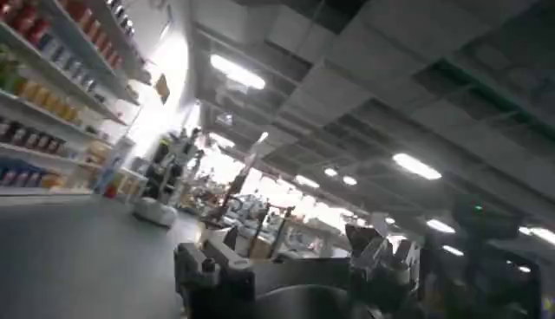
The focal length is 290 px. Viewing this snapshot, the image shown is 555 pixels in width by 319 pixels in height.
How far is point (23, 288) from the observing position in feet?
4.199

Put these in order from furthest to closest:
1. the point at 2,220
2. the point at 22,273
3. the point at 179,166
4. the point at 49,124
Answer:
the point at 179,166
the point at 49,124
the point at 2,220
the point at 22,273

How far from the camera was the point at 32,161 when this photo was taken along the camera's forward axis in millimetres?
2740

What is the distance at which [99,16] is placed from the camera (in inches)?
97.29

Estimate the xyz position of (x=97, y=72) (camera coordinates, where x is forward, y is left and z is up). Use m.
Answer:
(2.979, 1.923, 0.971)

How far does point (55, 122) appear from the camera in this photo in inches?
105.36

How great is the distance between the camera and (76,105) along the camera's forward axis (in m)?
2.954

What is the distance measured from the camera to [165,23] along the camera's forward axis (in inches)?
204.22

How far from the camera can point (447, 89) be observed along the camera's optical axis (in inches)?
184.76

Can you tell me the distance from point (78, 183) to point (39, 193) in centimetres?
126.2

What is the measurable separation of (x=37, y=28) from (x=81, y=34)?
1.330 ft

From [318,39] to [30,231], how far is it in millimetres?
4880

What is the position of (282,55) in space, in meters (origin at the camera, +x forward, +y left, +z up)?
(6.676, -0.028, 2.561)

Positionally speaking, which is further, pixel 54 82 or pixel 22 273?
pixel 54 82

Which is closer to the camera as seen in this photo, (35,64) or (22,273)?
(22,273)

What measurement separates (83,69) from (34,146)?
81.4 cm

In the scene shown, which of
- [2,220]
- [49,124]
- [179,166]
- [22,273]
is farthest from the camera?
[179,166]

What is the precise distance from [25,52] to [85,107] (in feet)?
4.501

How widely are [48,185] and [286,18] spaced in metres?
4.295

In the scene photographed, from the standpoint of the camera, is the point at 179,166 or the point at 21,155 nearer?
the point at 21,155

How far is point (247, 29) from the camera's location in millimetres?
5887

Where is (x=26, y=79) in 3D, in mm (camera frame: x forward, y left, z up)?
(1987, 1780, 599)

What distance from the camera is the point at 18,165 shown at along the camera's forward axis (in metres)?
2.456
